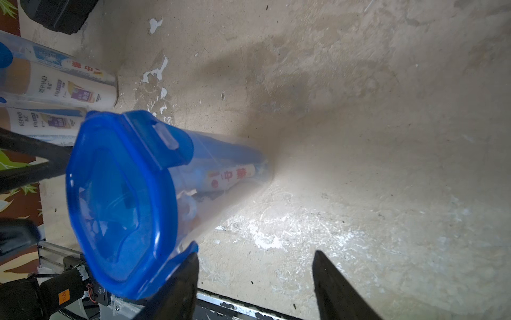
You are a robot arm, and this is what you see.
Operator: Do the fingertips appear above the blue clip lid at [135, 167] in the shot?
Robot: no
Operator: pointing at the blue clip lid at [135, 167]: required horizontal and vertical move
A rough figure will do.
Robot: left by 50 millimetres, up by 51 millimetres
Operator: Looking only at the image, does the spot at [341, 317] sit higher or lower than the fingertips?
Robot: lower
